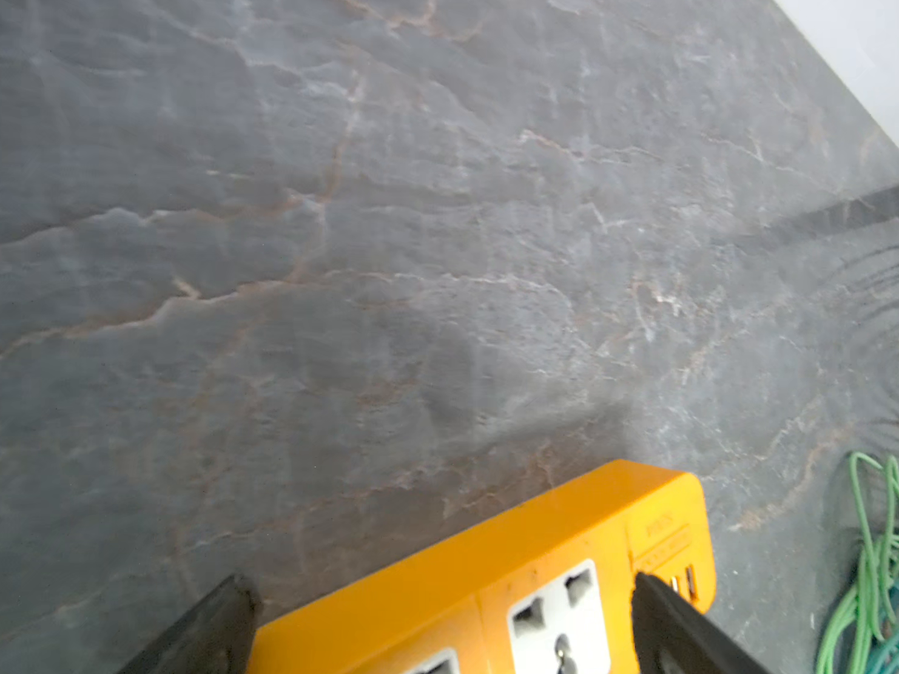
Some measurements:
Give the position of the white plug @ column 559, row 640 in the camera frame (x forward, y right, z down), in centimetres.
(11.7, 3.3, 7.5)
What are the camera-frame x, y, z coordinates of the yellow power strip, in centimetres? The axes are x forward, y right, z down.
(9.2, -0.7, 5.8)
